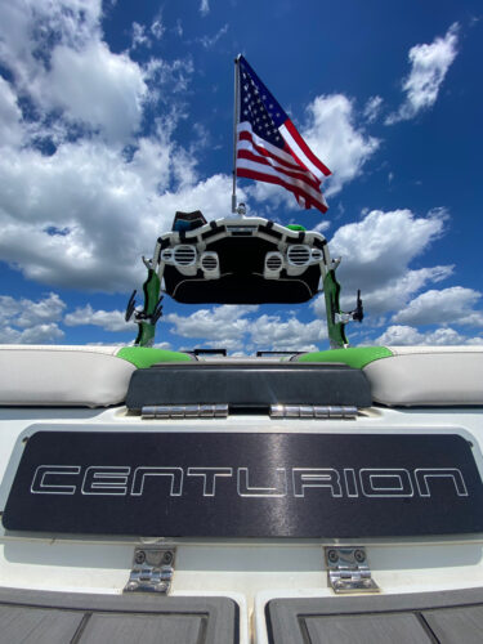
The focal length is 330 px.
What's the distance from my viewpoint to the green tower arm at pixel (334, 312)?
approximately 334 cm
